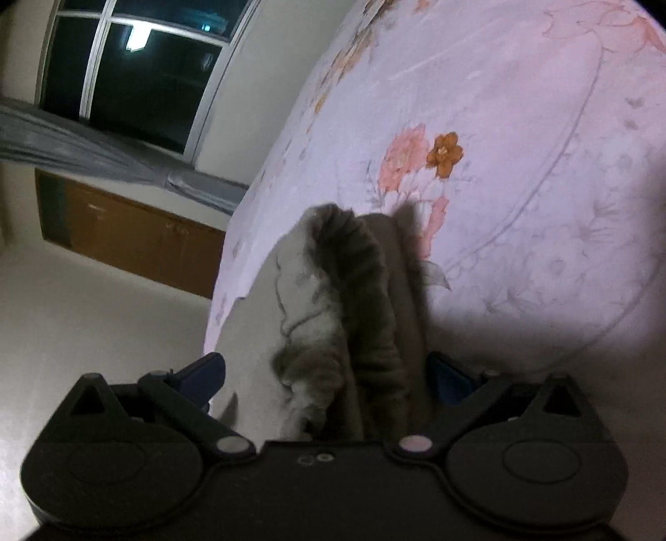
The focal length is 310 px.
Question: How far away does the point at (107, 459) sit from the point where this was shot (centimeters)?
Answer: Measured from the camera, the point at (107, 459) is 4.2 cm away.

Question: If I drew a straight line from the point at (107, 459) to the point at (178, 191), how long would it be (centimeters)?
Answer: The point at (107, 459) and the point at (178, 191) are 193.4 cm apart.

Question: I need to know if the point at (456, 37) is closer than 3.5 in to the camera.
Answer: no

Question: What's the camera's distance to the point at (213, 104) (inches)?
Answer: In camera coordinates, the point at (213, 104) has a depth of 56.3 in.

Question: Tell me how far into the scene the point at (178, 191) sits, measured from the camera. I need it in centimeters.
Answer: The point at (178, 191) sits 165.9 cm from the camera.

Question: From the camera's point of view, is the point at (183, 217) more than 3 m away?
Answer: no

